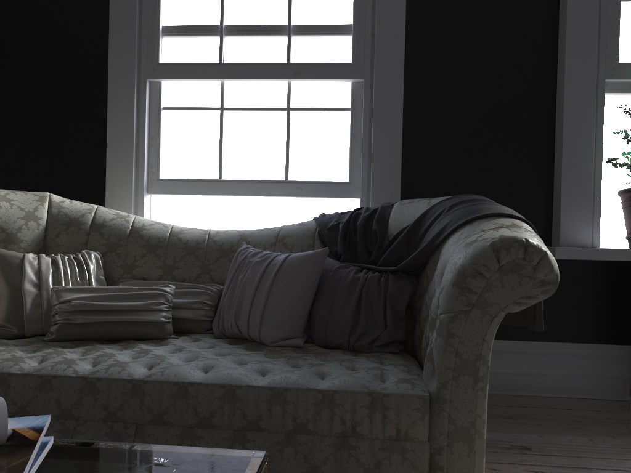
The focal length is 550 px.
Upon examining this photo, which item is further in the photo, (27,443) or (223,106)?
(223,106)

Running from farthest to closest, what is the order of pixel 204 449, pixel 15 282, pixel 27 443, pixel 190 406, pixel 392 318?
pixel 15 282, pixel 392 318, pixel 190 406, pixel 204 449, pixel 27 443

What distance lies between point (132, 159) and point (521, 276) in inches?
101

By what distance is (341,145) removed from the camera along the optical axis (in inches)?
135

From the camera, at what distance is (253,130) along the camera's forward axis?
347 cm

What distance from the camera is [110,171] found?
11.3ft

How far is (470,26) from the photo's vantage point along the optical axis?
3.37m

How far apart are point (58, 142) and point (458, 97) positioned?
8.55 feet

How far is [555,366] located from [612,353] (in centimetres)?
35

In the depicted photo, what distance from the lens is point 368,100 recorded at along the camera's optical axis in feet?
10.9

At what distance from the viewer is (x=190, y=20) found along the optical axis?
344 cm

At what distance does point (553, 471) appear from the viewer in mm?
2221

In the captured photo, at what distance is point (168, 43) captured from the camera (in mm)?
3453

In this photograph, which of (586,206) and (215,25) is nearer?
(586,206)

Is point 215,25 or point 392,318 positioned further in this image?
point 215,25

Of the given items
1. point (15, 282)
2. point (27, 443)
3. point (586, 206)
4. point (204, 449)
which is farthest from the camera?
point (586, 206)

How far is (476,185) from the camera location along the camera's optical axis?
3380mm

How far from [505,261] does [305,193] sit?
1.86m

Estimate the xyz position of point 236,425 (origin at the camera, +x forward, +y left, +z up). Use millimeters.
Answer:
(1835, 264, -598)

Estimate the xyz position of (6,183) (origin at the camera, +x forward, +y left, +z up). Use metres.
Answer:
(3.64, 2.06, 0.43)

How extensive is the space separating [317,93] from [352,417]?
224 cm

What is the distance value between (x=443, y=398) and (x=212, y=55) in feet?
8.53

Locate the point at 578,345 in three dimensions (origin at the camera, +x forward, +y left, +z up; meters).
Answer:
(3.33, -1.60, -0.60)
